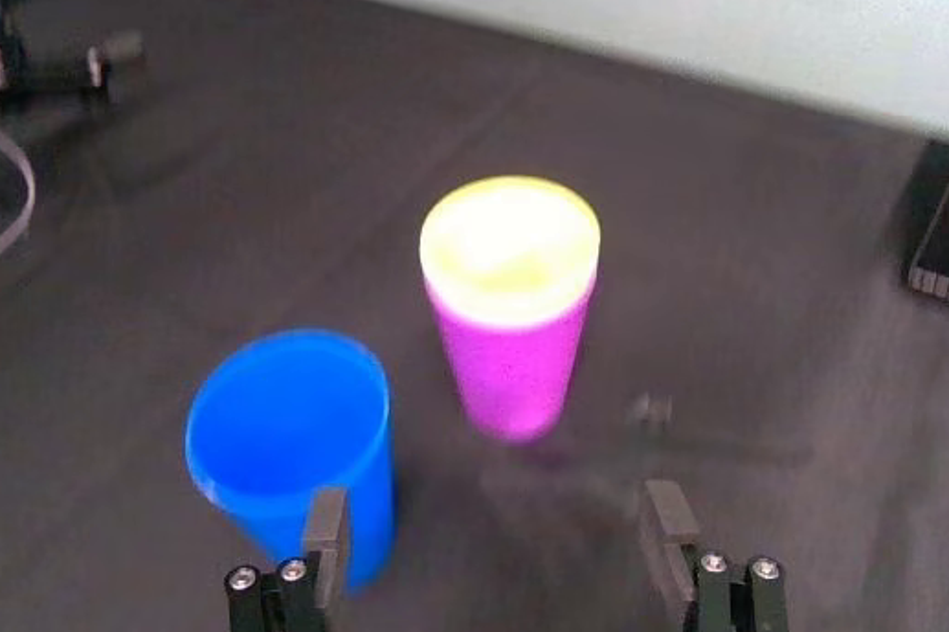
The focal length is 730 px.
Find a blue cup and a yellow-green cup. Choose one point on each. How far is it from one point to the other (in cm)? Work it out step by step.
Blue cup: at (292, 438), depth ≈ 27.3 cm
Yellow-green cup: at (511, 236), depth ≈ 26.4 cm
Difference in the image plane ≈ 11.1 cm
Depth difference = 27.3 - 26.4 = 0.9 cm
Distance = √(difference in the image plane² + depth difference²) = √(11.1² + 0.9²) = 11.1 cm
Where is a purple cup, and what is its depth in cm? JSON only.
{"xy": [511, 362], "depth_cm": 26.0}
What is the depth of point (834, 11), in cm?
67.2
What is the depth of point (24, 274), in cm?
40.7
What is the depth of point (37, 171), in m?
0.482
